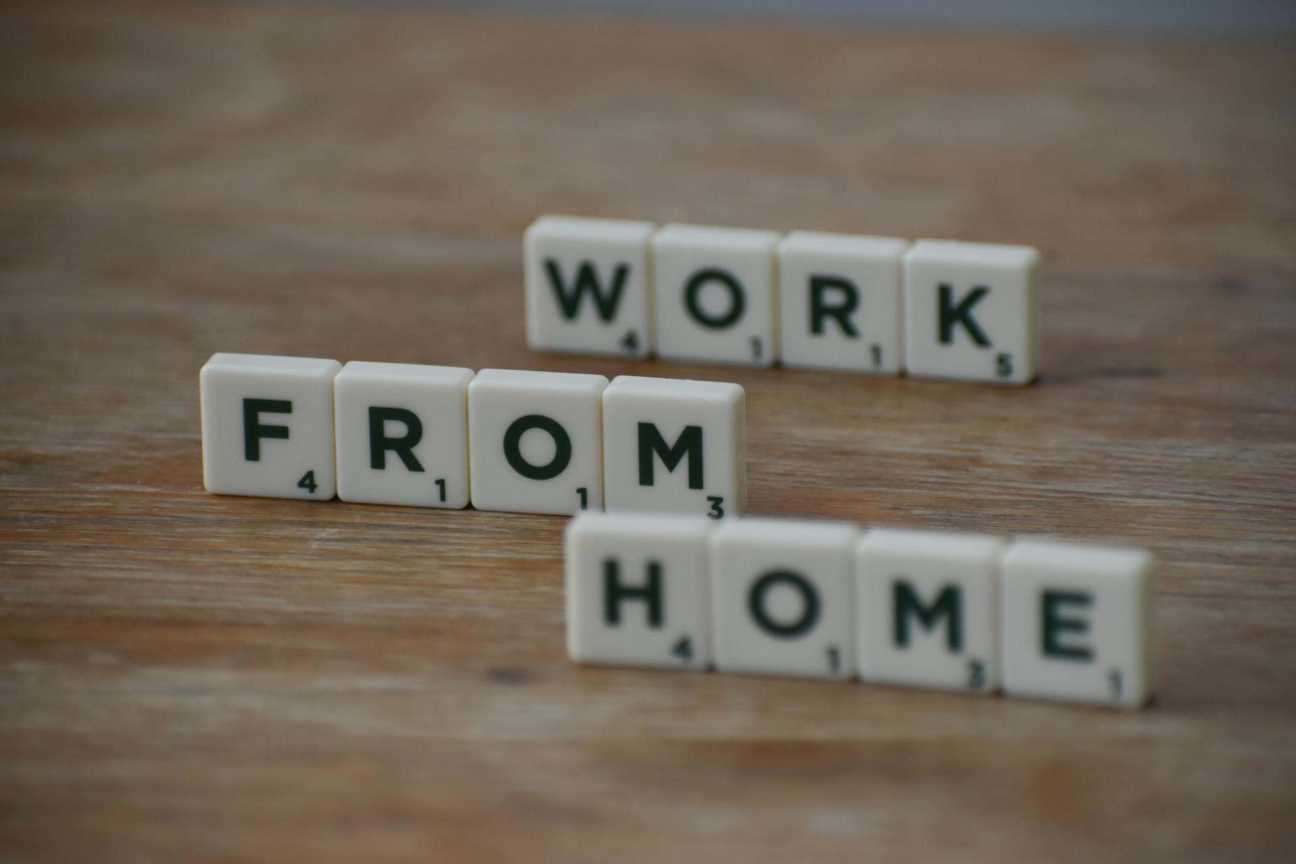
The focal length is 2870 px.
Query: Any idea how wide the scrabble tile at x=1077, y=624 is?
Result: 2.0 cm
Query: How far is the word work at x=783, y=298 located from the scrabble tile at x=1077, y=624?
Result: 12.7 cm
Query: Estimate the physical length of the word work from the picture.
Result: 8.3 cm
